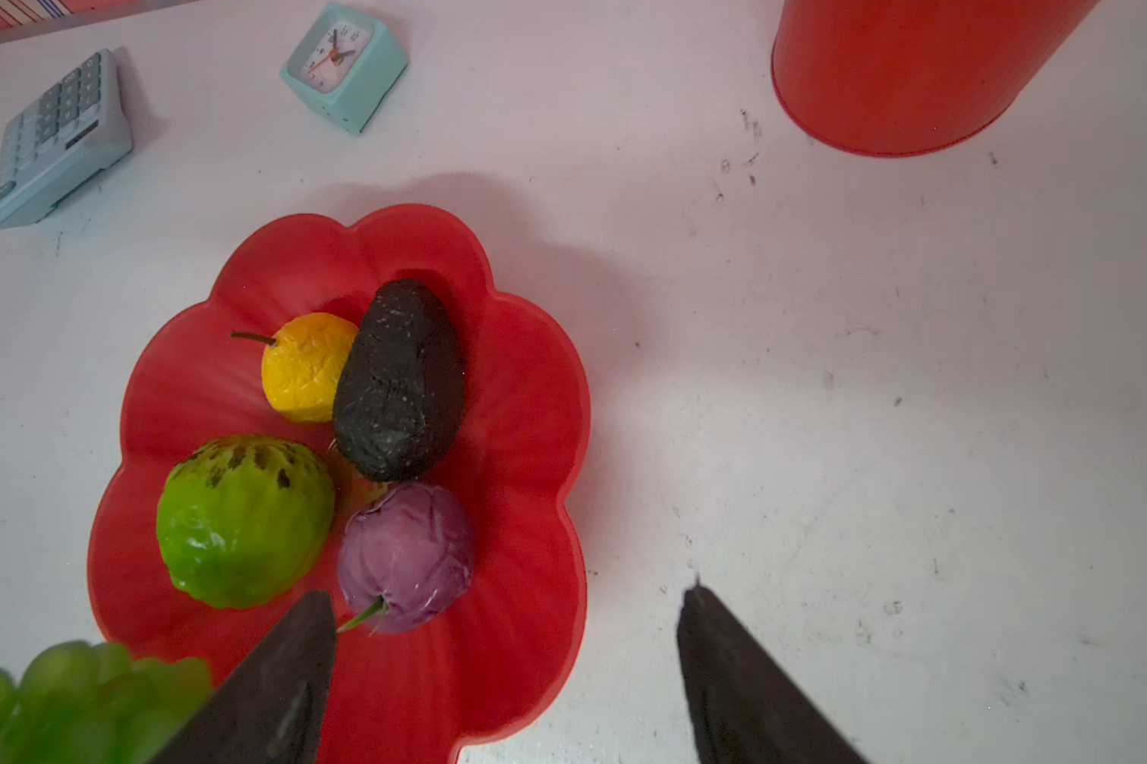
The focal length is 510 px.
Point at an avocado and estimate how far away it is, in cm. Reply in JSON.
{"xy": [400, 389], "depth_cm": 21.8}
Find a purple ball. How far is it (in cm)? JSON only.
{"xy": [405, 560], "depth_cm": 20.0}
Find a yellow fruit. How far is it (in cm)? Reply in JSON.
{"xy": [304, 360], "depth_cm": 24.1}
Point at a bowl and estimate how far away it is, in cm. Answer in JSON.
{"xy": [436, 690], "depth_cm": 21.2}
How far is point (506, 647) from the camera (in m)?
0.203
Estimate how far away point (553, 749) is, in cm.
21.6
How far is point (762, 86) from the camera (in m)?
0.265
